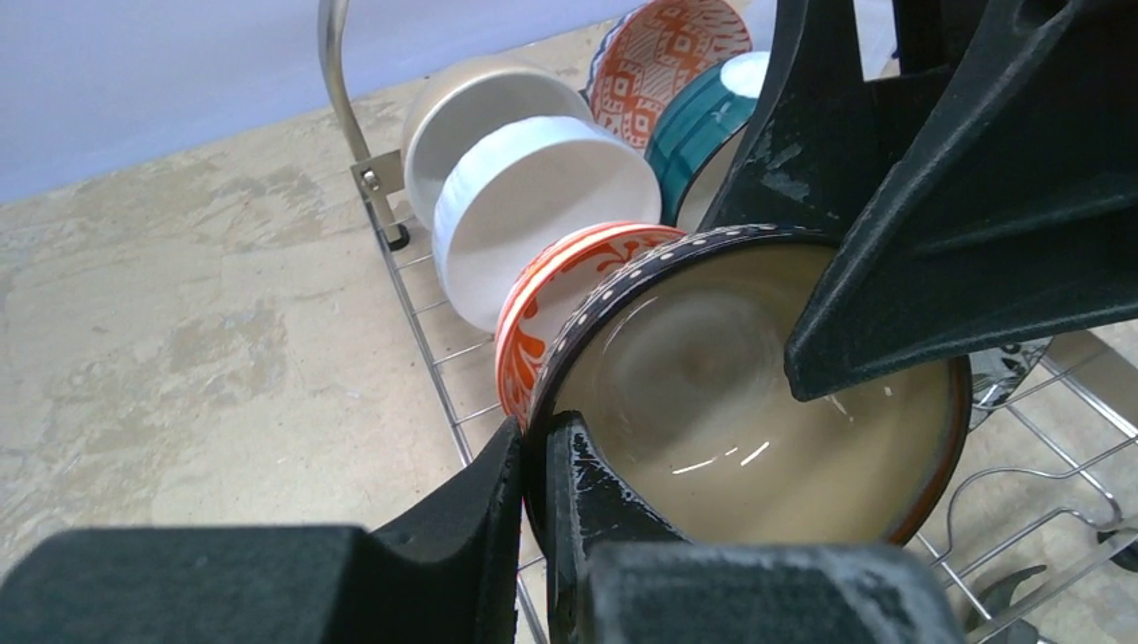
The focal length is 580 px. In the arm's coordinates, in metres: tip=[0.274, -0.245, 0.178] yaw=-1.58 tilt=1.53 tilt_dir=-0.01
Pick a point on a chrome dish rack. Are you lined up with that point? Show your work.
Chrome dish rack: pixel (1093, 372)
Spot straight below the gripper: (547, 424)
Offset right in the image ≈ 0.303 m
Offset up in the image ≈ 0.119 m
Image right, in the arm's axes = (cos(yaw), sin(yaw)) = (cos(-1.58), sin(-1.58)) = (-0.009, -1.000)
Image up, in the arm's axes = (-sin(yaw), cos(yaw)) = (1.000, -0.009)
Move = offset right · image right + offset up · image up = 0.303 · (-0.009, -1.000) + 0.119 · (1.000, -0.009) = (0.116, -0.304) m
New position = tip + move = (0.274, -0.245) + (0.116, -0.304) = (0.390, -0.549) m
Length of the move = √(0.116² + (-0.304)²) = 0.325 m
Lined up (within 0.02 m)? 0.325 ≥ 0.02, so no
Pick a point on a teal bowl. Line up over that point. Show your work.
Teal bowl: pixel (693, 144)
Spot straight below the gripper: (547, 424)
Offset right in the image ≈ 0.060 m
Offset up in the image ≈ 0.165 m
Image right, in the arm's axes = (cos(yaw), sin(yaw)) = (cos(-1.58), sin(-1.58)) = (-0.009, -1.000)
Image up, in the arm's axes = (-sin(yaw), cos(yaw)) = (1.000, -0.009)
Move = offset right · image right + offset up · image up = 0.060 · (-0.009, -1.000) + 0.165 · (1.000, -0.009) = (0.164, -0.061) m
New position = tip + move = (0.274, -0.245) + (0.164, -0.061) = (0.438, -0.306) m
Length of the move = √(0.164² + (-0.061)²) = 0.175 m
Lined up before moving (within 0.02 m)? 0.175 ≥ 0.02, so no
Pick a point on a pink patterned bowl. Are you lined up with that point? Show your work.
Pink patterned bowl: pixel (677, 36)
Spot straight below the gripper: (547, 424)
Offset right in the image ≈ 0.068 m
Offset up in the image ≈ 0.297 m
Image right, in the arm's axes = (cos(yaw), sin(yaw)) = (cos(-1.58), sin(-1.58)) = (-0.009, -1.000)
Image up, in the arm's axes = (-sin(yaw), cos(yaw)) = (1.000, -0.009)
Move = offset right · image right + offset up · image up = 0.068 · (-0.009, -1.000) + 0.297 · (1.000, -0.009) = (0.296, -0.071) m
New position = tip + move = (0.274, -0.245) + (0.296, -0.071) = (0.570, -0.316) m
Length of the move = √(0.296² + (-0.071)²) = 0.304 m
Lined up (within 0.02 m)? 0.304 ≥ 0.02, so no
